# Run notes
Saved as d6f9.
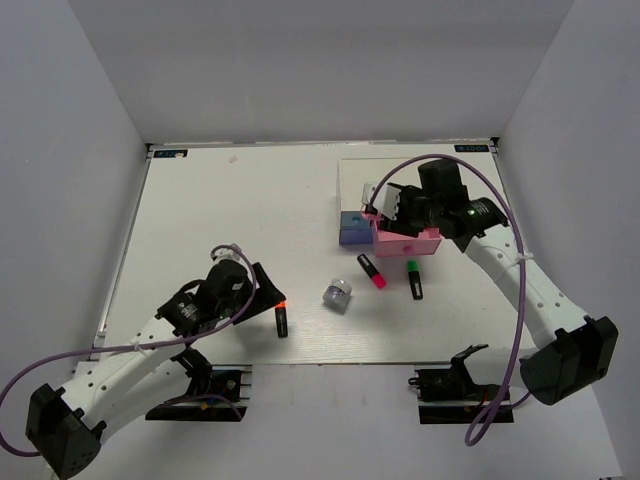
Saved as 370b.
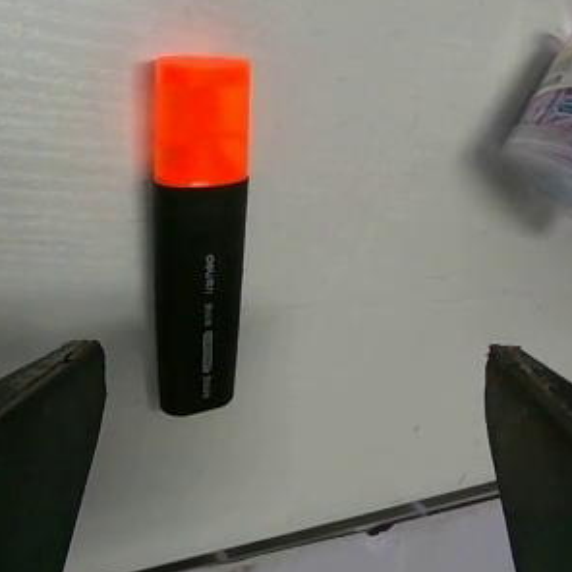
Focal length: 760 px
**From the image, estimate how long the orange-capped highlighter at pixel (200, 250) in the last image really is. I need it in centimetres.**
about 10.5 centimeters

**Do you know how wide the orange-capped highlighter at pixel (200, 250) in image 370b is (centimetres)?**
about 2.6 centimeters

